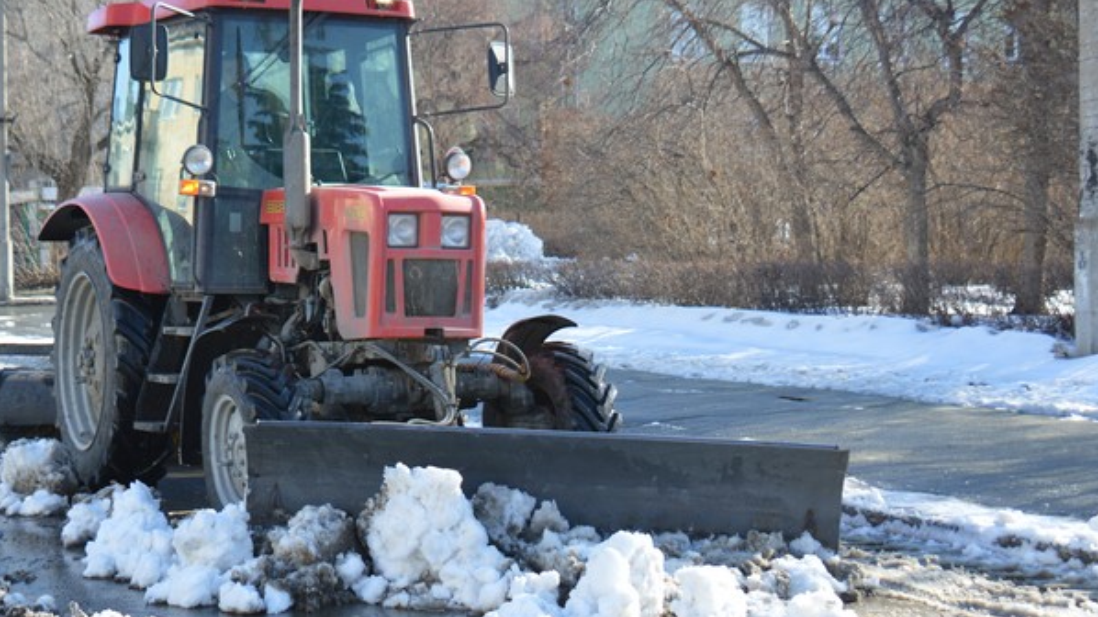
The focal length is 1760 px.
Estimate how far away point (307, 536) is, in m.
7.254
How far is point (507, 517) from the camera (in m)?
7.430
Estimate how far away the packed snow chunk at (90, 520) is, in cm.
839.1
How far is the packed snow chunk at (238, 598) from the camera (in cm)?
691.4
